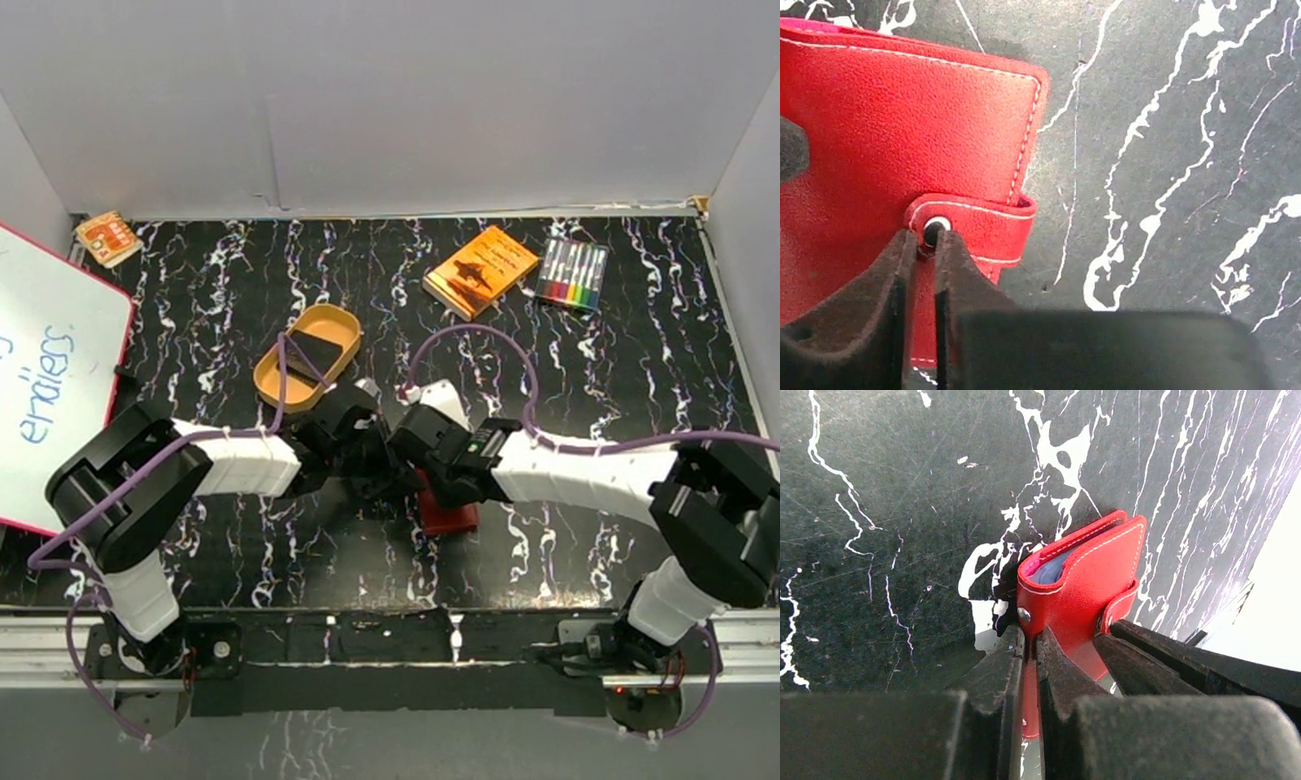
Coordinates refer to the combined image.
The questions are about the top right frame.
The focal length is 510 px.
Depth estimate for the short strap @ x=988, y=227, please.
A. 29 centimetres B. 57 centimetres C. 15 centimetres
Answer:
C.
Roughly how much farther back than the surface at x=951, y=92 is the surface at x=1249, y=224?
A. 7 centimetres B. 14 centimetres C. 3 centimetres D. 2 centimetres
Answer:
A.
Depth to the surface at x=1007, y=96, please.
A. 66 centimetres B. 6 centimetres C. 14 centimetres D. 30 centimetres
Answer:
C.
